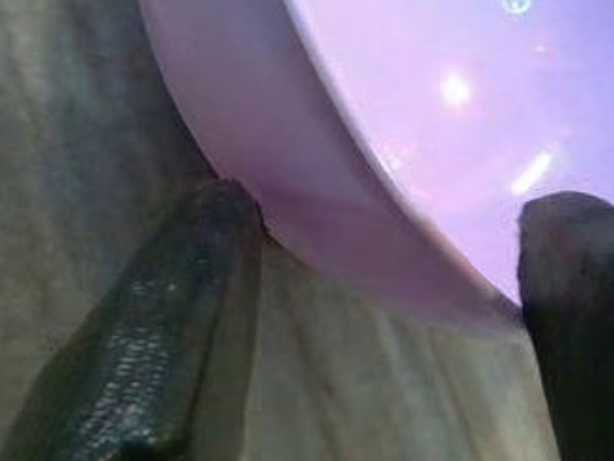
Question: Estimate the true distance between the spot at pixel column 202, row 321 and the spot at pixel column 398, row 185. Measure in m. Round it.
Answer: 0.03

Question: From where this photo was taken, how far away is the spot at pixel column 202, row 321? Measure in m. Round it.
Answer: 0.07

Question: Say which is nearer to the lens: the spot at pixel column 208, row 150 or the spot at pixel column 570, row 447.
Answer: spot at pixel column 570, row 447

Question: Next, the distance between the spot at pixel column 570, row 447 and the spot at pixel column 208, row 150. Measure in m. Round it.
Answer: 0.07

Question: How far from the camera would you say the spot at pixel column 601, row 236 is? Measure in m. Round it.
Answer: 0.08

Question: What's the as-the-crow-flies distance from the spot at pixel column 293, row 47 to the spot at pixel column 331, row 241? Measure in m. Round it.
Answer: 0.04

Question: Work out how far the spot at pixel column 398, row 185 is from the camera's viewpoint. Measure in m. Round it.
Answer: 0.09

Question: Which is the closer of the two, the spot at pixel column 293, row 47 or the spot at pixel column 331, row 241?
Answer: spot at pixel column 293, row 47

